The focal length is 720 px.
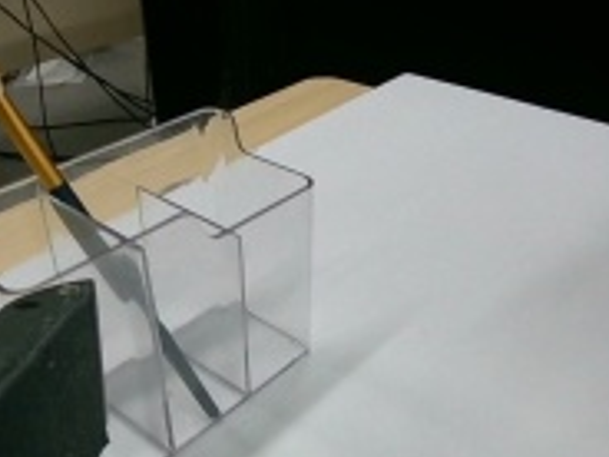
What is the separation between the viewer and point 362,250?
15.77 inches

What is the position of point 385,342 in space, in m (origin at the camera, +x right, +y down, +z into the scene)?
(0.038, 0.054, 0.333)

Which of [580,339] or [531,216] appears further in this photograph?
[531,216]

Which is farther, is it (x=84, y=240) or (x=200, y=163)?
(x=200, y=163)

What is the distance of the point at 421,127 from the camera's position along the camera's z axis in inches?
21.60

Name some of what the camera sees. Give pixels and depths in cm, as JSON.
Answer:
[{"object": "holder", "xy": [243, 273], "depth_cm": 26.5}]

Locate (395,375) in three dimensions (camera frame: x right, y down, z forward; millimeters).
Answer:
(40, 65, 314)

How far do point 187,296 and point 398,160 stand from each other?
0.933 feet

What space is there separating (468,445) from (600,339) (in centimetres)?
10.0

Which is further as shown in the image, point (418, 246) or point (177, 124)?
point (418, 246)

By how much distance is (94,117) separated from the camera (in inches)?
86.92

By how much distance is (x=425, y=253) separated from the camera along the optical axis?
399 millimetres

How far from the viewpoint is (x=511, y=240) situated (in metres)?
0.411

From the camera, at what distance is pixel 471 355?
0.325 meters

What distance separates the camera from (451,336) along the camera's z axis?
0.337 metres

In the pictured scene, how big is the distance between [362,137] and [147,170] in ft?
0.877

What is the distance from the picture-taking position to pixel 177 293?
24.1cm

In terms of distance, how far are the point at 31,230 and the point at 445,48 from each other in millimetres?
1076
